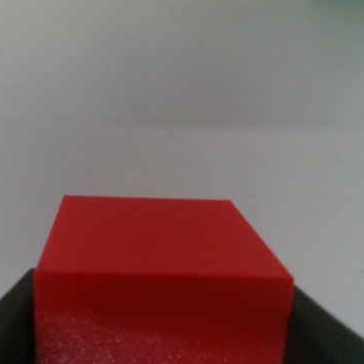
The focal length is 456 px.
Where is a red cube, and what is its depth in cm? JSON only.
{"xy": [161, 273], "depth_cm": 8.5}
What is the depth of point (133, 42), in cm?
19.4
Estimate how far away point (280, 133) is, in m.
0.206
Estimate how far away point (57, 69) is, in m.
0.194
